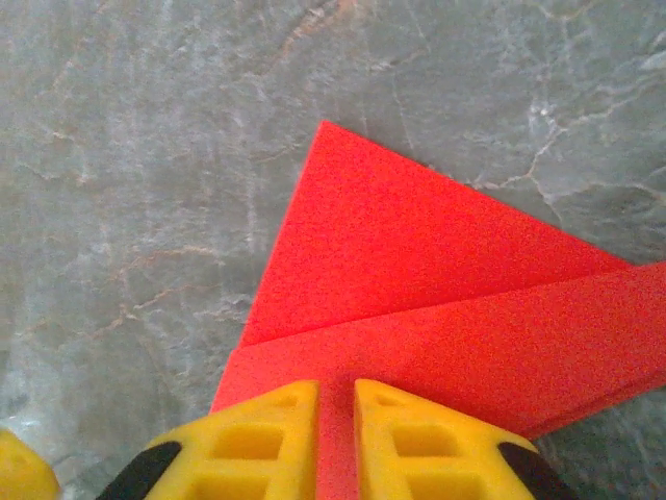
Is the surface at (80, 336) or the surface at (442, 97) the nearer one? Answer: The surface at (442, 97)
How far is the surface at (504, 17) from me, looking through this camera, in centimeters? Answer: 7.5 cm
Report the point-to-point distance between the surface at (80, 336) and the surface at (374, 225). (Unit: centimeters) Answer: 18.0 cm
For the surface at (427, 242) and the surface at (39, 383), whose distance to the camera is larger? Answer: The surface at (39, 383)
